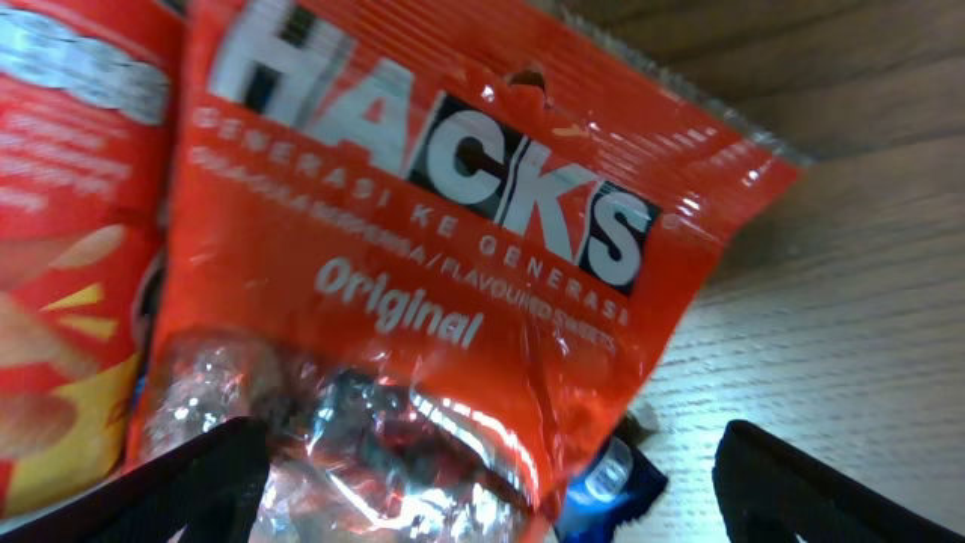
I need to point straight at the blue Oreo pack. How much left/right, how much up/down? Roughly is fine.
right by 3 cm and down by 3 cm
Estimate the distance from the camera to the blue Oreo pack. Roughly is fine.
12 cm
